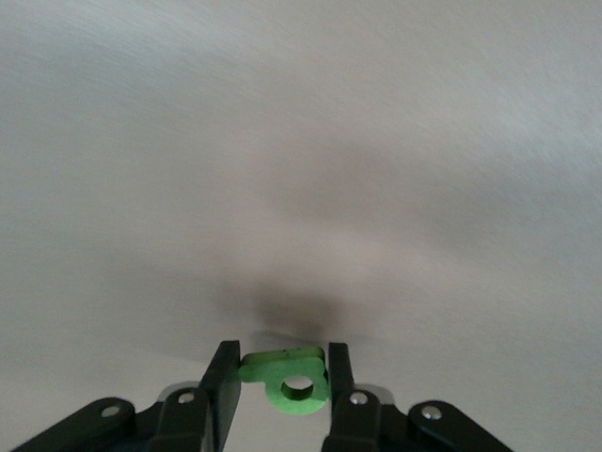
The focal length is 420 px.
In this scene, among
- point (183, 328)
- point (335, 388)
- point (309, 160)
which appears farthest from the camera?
point (183, 328)

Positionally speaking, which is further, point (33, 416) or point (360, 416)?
point (33, 416)

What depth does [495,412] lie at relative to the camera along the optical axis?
6.59 inches

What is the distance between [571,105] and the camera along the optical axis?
0.14m

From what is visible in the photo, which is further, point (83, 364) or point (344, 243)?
point (83, 364)

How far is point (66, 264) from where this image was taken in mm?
167

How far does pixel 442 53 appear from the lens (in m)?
0.14

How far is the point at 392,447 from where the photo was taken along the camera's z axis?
0.11 metres

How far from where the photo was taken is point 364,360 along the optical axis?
0.17 metres

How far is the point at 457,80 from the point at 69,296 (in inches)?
6.68

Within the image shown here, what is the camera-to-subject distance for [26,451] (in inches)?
3.75

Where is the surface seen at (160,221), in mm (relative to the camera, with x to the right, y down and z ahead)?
(-54, -2, 159)

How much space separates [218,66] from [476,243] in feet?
0.37

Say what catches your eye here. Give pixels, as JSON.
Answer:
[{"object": "green holed letter", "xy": [290, 378]}]

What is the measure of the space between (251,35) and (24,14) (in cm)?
8.0

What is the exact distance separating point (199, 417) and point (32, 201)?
0.364ft

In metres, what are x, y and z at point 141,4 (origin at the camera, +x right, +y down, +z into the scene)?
(-0.054, -0.075, 0.140)

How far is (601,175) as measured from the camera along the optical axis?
141mm
